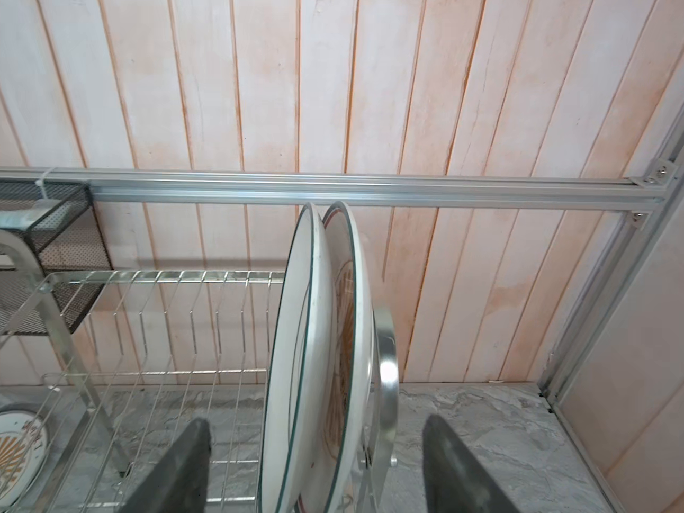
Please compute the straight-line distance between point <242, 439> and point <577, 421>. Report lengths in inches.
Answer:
approx. 23.3 inches
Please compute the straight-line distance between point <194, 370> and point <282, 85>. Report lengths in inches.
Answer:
approx. 19.5 inches
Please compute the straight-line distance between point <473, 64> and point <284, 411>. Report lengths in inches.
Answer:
approx. 16.4 inches
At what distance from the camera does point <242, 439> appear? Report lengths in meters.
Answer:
approx. 0.576 meters
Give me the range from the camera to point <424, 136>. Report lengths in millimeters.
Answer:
approx. 473 millimeters
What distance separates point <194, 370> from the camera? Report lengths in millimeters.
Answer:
approx. 647 millimeters
